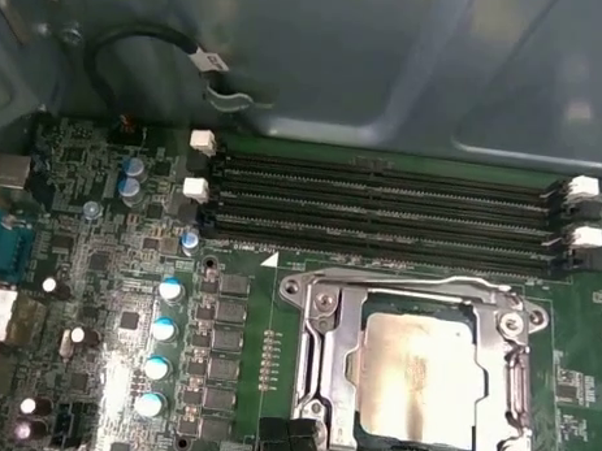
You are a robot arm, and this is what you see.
- So how far away from us is the silver cpu cover at (327, 361) in this picture? Answer in a sentence.
- It's roughly 18.4 cm from the lens.
- Give me the range from the camera to the surface at (364, 116). Answer in a sentence.
- It's about 20.6 cm away.
- Determine the additional camera distance of the surface at (150, 139) over the surface at (545, 53). Answer in a sentence.
- Depth difference is 5.0 cm.
- In this picture, how far from the camera is the surface at (293, 43)? Tell me briefly.
- Approximately 16.9 cm.
- Need the closer of the surface at (307, 449) and the surface at (22, 391) to the camera. Answer in a sentence.
- The surface at (307, 449) is in front.
